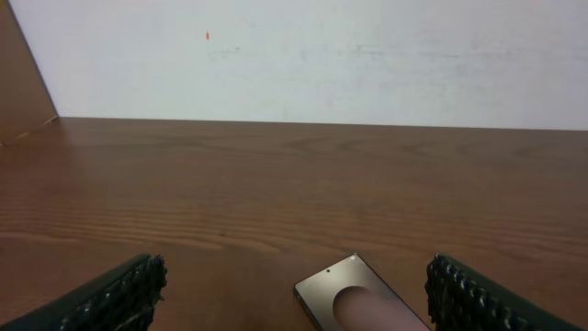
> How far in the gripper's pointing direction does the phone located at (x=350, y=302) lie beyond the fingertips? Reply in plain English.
Looking down the gripper's axis, the fingertips are behind the phone located at (x=350, y=302) by 0.109 meters.
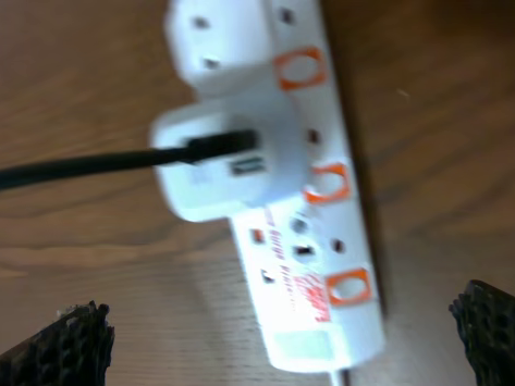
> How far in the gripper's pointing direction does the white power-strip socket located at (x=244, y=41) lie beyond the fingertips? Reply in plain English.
Looking down the gripper's axis, the fingertips are behind the white power-strip socket located at (x=244, y=41) by 0.099 meters.
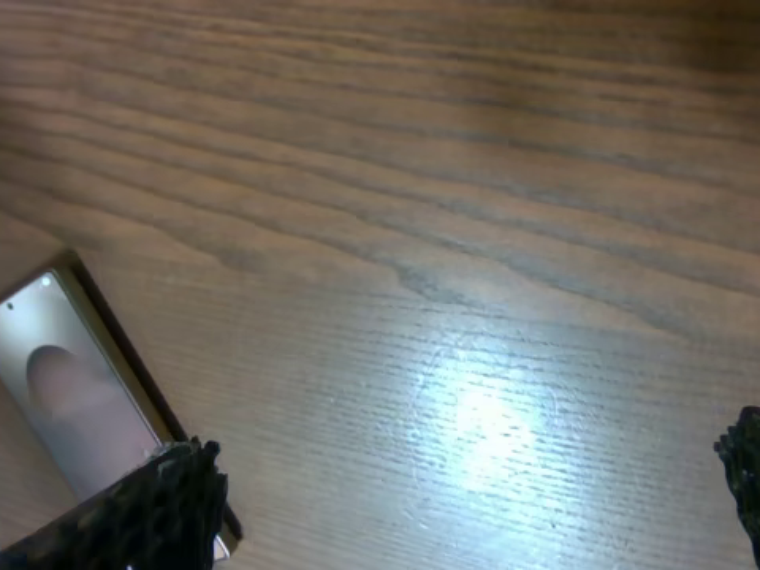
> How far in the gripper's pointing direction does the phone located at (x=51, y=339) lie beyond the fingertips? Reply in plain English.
Looking down the gripper's axis, the fingertips are behind the phone located at (x=51, y=339) by 0.134 meters.
